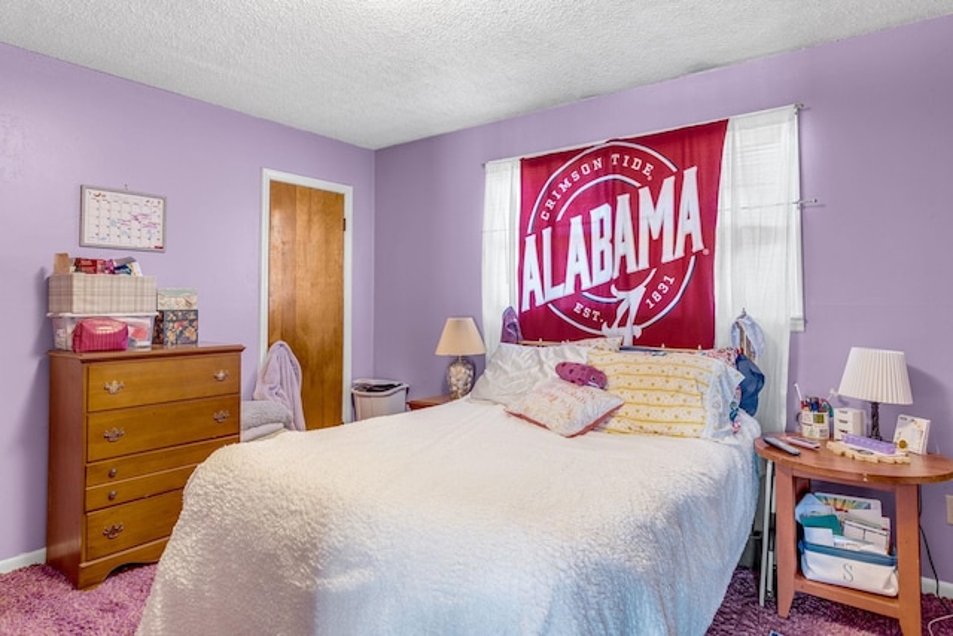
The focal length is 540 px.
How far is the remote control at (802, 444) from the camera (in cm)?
231.2
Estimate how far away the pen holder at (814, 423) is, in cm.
238.9
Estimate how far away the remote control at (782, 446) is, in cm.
225.2
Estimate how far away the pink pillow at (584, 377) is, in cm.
268.9
